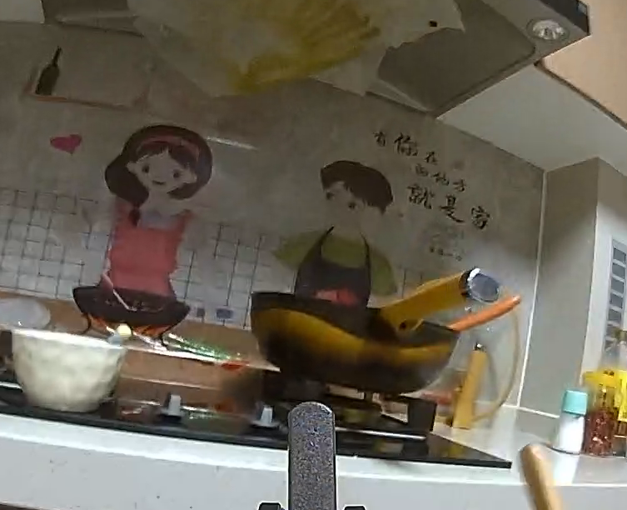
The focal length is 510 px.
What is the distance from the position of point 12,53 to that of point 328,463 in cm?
111.1

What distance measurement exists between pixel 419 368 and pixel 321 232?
1.531ft

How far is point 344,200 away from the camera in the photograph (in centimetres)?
108.3

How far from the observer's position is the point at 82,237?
2.949 feet

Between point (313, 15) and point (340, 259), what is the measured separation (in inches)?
19.60

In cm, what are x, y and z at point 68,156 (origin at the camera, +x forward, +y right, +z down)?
(90.9, -46.5, -21.4)

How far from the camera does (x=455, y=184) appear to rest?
1188mm

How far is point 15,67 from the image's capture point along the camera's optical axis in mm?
892

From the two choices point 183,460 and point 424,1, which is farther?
point 424,1

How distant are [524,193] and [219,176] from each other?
0.777 metres

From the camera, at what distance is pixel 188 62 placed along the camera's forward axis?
0.943 metres

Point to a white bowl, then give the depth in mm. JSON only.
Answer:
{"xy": [64, 368], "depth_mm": 408}

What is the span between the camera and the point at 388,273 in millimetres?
1094

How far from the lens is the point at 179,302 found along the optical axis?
94.4 cm

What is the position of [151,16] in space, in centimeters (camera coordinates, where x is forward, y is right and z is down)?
(84.6, -28.6, -45.7)

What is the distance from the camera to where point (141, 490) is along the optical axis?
32.8cm

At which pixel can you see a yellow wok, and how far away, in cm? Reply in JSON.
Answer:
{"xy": [357, 343], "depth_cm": 61.3}

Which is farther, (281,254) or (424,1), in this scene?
(281,254)
